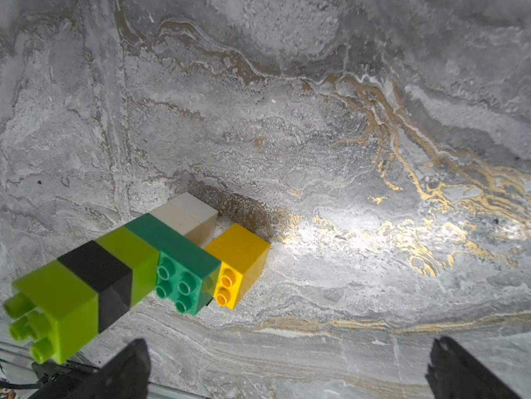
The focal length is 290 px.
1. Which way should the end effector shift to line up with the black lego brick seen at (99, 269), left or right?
Left.
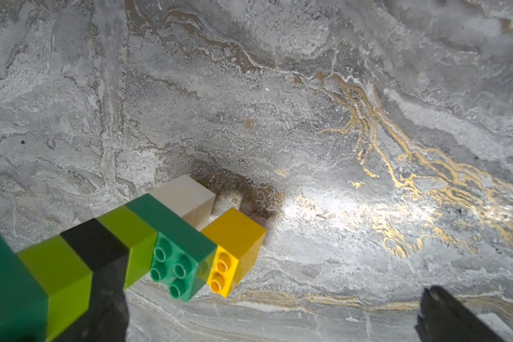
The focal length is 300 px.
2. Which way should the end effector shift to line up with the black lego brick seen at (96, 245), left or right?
Left.
